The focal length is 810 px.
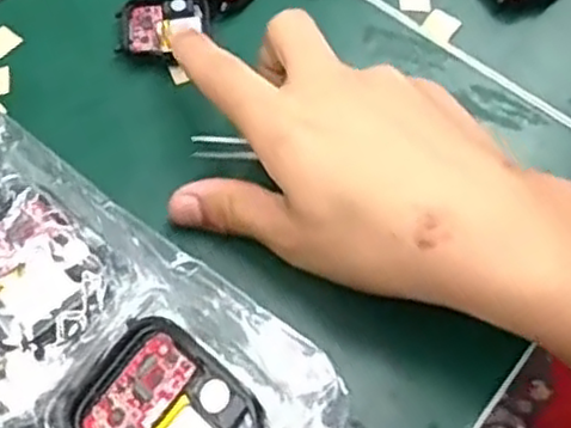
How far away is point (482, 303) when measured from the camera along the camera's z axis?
28.4 centimetres

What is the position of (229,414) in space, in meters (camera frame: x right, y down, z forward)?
(-0.013, 0.046, 0.197)

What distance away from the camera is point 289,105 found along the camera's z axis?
308 mm

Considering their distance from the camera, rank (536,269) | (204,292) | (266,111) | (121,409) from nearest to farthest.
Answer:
1. (121,409)
2. (204,292)
3. (536,269)
4. (266,111)

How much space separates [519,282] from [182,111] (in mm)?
172

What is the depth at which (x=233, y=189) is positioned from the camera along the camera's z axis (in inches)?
12.98

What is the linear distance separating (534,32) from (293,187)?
18.3 centimetres

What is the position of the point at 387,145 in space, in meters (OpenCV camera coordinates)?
(0.036, -0.025, 0.290)

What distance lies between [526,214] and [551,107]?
12.7 centimetres

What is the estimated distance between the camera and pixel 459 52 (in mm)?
395

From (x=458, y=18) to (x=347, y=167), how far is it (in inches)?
6.01

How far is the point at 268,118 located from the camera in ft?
1.009

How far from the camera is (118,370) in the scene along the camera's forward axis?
21.0 cm

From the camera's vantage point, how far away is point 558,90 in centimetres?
39.1

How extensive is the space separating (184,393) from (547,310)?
0.438 ft

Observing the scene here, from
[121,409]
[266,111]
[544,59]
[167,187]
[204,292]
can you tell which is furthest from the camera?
[544,59]

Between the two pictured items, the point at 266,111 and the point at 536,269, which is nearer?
the point at 536,269

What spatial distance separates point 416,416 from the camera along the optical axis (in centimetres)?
32.1

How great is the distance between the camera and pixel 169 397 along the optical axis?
0.204 metres

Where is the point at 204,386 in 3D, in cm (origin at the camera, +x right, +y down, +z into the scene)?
(-1.9, 4.0, 20.0)

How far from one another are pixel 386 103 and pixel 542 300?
0.087 metres

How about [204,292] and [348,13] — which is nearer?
[204,292]
